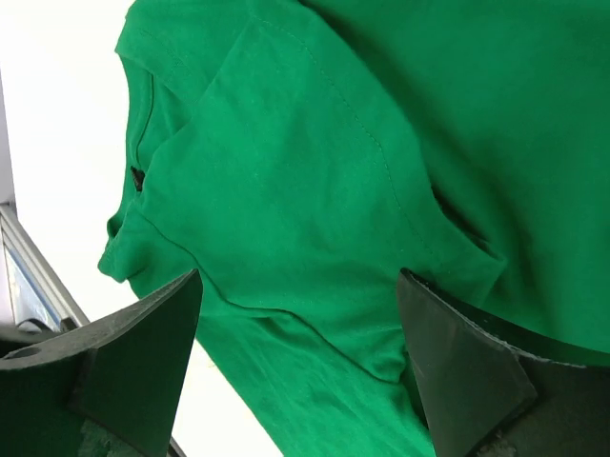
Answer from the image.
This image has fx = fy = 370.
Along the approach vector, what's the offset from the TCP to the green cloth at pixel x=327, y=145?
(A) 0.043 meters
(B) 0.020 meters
A
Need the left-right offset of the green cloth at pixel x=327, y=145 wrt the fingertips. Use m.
0.012 meters right.
